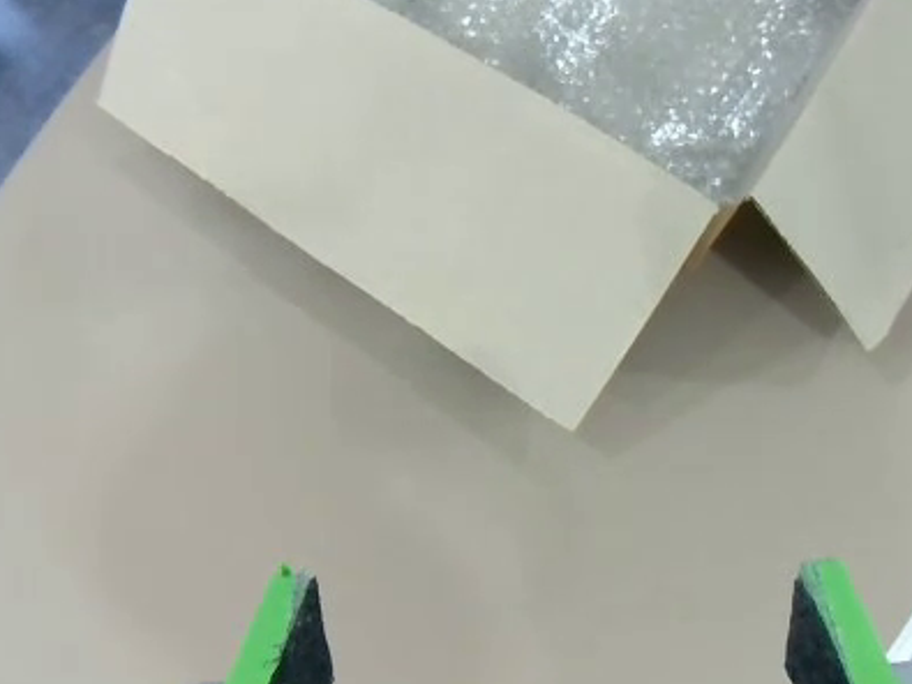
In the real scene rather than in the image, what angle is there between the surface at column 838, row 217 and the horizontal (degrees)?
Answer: ~39 degrees
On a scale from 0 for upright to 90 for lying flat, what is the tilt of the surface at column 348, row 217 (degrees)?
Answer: ~54 degrees
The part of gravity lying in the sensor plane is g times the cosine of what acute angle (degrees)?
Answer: ~78 degrees
